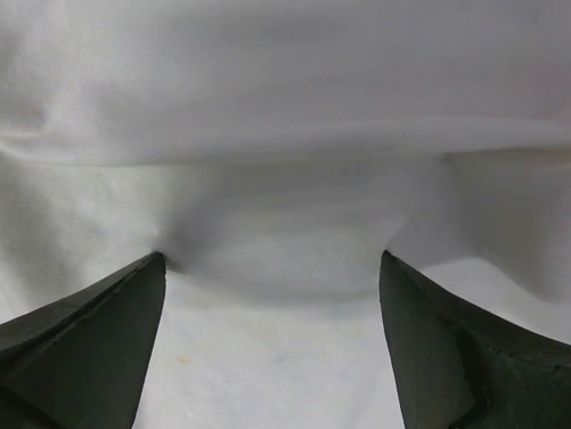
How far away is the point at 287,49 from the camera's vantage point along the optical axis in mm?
109

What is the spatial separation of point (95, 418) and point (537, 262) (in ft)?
0.456

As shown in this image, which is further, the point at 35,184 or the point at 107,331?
the point at 35,184

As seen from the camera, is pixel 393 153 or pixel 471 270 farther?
pixel 471 270

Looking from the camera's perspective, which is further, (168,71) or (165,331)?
(165,331)

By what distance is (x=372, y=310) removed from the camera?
0.165 meters

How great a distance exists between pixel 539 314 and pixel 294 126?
11.8 centimetres

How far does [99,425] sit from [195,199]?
2.57 inches

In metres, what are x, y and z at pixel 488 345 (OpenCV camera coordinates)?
(0.033, 0.022, 0.074)

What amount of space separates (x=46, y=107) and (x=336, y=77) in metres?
0.078

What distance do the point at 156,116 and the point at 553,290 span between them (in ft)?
0.473

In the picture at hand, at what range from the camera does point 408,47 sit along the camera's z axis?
0.108m

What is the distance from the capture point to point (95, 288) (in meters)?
0.109

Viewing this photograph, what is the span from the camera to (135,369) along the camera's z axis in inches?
4.75

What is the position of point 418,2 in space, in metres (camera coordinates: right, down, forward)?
(0.031, -0.049, 0.102)

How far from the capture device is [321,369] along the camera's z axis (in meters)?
0.186

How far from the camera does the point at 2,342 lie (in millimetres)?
75

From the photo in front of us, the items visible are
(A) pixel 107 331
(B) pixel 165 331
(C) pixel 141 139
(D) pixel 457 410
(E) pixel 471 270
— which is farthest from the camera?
(B) pixel 165 331

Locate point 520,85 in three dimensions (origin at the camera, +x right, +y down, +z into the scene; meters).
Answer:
(0.060, -0.033, 0.113)

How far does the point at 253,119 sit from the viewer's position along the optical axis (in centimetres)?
12.1

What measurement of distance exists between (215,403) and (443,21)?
0.586 ft

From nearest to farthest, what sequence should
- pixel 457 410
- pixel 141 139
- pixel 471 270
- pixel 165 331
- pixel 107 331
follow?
pixel 457 410
pixel 107 331
pixel 141 139
pixel 471 270
pixel 165 331

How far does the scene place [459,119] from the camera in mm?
119
